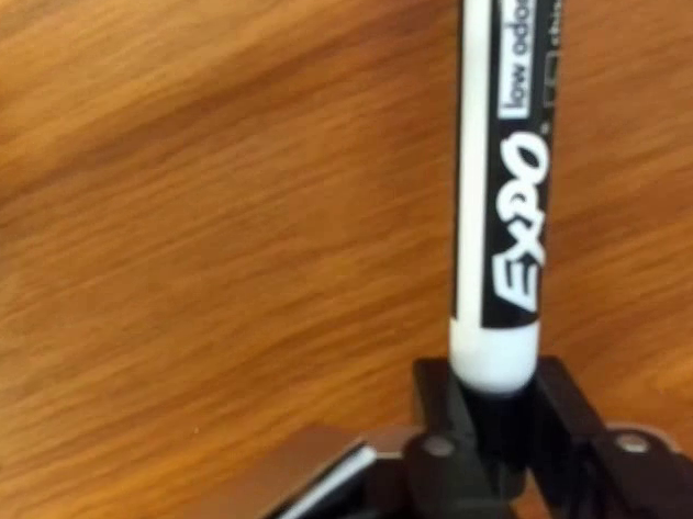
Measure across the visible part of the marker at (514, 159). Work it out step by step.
True size ~ 1.6 cm
Opposite edges: (457, 158), (551, 160)
Size in pixels = sqrt((551 - 457)**2 + (160 - 158)**2) = 94 px
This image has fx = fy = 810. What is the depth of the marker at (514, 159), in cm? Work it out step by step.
Depth = focal length * true size / size in pixels = 810 * 1.6 / 94 = 13.8 cm
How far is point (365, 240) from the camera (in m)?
0.213
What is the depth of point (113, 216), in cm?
21.4
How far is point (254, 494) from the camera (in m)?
0.115
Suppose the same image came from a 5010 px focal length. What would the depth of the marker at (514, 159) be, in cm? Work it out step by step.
Depth = focal length * true size / size in pixels = 5010 * 1.6 / 94 = 85.3 cm
